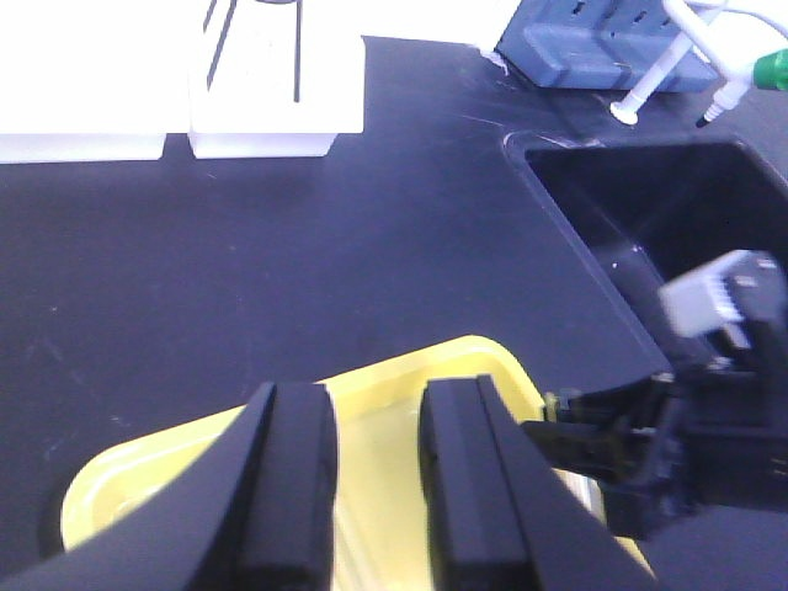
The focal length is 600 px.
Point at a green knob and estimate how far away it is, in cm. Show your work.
Location: (770, 74)
Edge pixels: (770, 54), (770, 89)
Size in pixels = 89 - 54 = 35 px
Actual size: about 3.4 cm
Distance = focal length * actual size / size in pixels = 600 * 3.4 / 35 = 58.3 cm
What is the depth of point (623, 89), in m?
0.905
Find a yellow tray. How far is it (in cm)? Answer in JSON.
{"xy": [382, 510], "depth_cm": 40.4}
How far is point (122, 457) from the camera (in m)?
0.336
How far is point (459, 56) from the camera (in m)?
0.822
